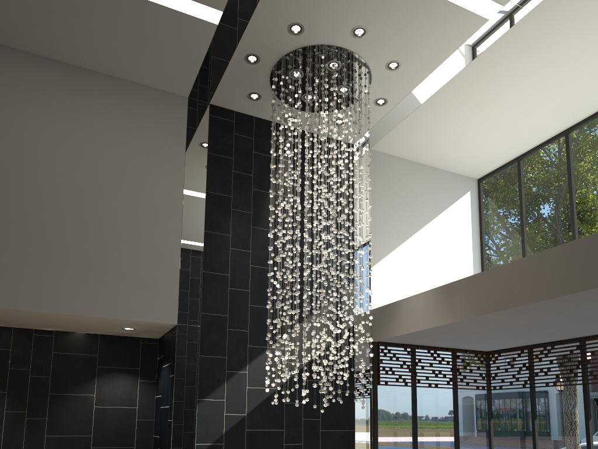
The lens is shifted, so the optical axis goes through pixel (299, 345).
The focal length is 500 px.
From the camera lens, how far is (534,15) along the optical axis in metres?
5.40

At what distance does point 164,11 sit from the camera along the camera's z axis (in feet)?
17.7

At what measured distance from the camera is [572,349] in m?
7.08

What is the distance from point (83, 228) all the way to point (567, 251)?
531 cm

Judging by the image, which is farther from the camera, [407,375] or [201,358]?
[407,375]

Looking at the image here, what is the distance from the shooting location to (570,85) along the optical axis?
21.4 feet

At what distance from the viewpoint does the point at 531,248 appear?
7.92 meters

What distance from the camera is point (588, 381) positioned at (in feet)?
22.6

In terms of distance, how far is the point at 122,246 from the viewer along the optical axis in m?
6.22

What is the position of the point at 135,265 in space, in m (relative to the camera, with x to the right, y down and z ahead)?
(-2.03, -1.00, 6.26)

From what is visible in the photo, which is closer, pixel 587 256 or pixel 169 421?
pixel 587 256

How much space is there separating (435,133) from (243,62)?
312cm

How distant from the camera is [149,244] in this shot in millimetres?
6370

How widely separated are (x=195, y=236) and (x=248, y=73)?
2141mm

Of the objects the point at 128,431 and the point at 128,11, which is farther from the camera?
the point at 128,431

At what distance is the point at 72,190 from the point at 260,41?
2817mm

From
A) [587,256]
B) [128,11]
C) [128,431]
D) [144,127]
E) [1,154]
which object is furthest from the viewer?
[128,431]

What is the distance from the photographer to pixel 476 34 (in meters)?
5.68

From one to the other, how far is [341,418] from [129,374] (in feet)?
10.3

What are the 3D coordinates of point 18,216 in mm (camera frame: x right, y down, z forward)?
(-3206, -1482, 5766)

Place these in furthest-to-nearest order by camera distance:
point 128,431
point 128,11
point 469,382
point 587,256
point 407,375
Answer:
1. point 469,382
2. point 407,375
3. point 128,431
4. point 128,11
5. point 587,256

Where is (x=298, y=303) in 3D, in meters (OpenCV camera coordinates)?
(0.00, -0.60, 7.18)

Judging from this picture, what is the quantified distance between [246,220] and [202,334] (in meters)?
1.74
